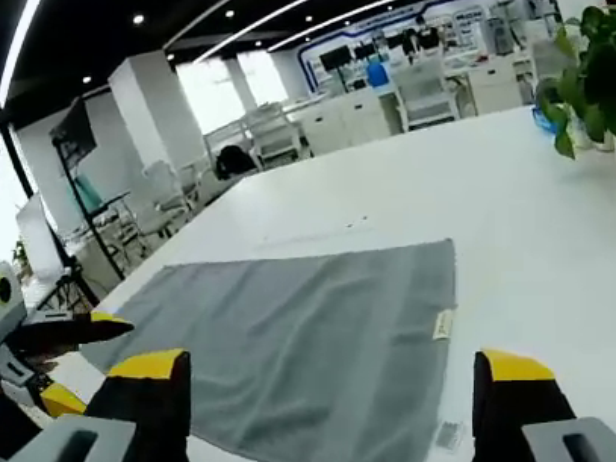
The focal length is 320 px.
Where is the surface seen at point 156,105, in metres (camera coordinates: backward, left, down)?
(-4.147, 2.291, -1.836)

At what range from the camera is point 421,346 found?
11.77 inches

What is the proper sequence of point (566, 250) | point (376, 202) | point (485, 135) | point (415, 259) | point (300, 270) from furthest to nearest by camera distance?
point (485, 135)
point (376, 202)
point (300, 270)
point (415, 259)
point (566, 250)

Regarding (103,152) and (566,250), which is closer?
(566,250)

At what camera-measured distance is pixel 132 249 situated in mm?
3211

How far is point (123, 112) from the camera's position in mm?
4202

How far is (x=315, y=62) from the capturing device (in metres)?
5.87

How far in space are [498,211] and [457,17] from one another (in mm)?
6578

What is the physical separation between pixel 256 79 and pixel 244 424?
6.37 meters

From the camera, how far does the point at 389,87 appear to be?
284.8 cm

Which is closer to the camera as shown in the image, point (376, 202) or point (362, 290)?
point (362, 290)

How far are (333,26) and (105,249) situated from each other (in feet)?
19.58

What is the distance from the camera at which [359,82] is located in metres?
5.57

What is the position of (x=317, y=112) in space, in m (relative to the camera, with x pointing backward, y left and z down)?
(-2.872, -0.080, -1.109)

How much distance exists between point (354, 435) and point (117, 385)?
236mm

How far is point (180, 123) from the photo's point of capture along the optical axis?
14.817ft

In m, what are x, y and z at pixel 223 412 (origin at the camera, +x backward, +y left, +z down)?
(-0.313, 0.098, 0.207)

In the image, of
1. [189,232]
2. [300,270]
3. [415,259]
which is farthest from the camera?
[189,232]

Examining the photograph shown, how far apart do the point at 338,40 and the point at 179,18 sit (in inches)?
131.87

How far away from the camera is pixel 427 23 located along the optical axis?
5066 millimetres

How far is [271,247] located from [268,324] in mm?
238

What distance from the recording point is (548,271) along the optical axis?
29.1 centimetres
